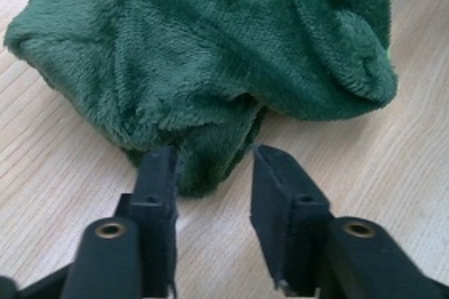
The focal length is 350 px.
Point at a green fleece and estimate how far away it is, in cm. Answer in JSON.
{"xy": [178, 47], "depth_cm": 12.2}
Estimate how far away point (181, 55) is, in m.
0.12
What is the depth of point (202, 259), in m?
0.14
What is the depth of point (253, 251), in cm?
13.9
